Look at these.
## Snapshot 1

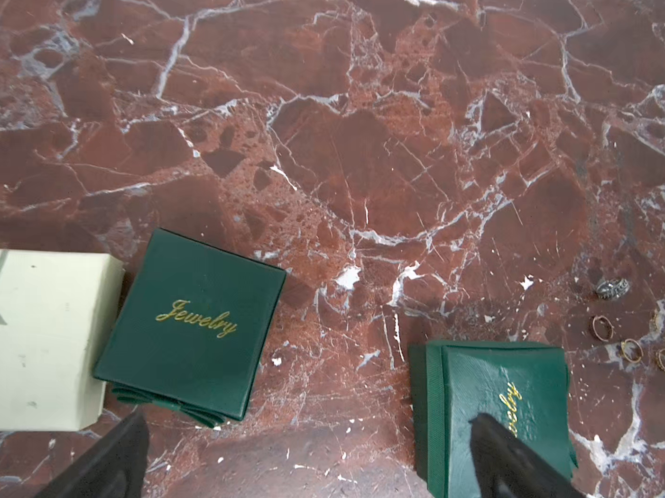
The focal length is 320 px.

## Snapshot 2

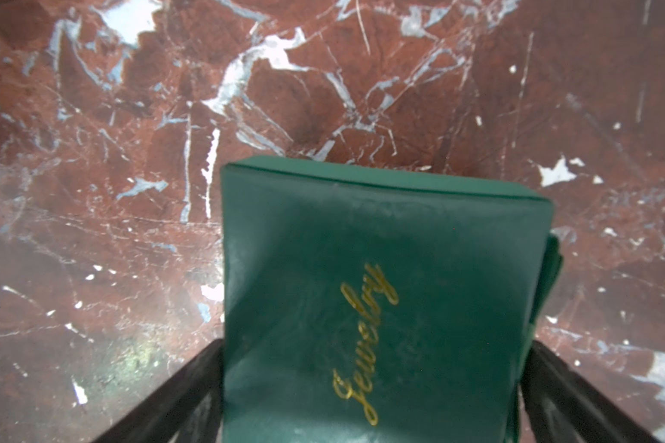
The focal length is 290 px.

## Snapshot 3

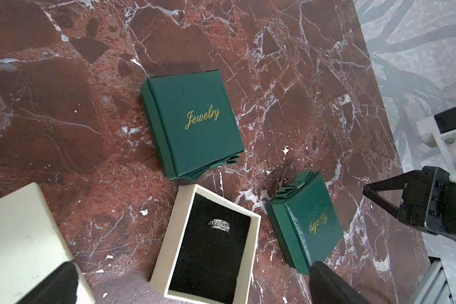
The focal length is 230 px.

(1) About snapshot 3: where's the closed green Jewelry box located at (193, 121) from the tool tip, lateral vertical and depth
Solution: 2 millimetres to the left; 9 millimetres up; 137 millimetres forward
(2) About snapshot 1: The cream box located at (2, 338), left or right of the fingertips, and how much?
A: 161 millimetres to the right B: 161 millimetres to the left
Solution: B
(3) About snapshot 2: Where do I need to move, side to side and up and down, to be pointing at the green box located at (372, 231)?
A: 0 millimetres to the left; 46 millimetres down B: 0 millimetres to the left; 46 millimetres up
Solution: B
